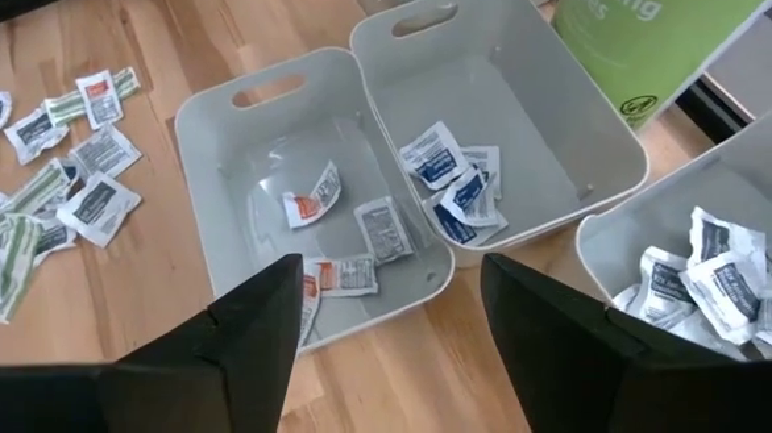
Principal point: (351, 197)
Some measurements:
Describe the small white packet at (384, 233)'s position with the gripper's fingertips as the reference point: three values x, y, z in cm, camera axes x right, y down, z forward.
[0.9, 1.1, 21.8]
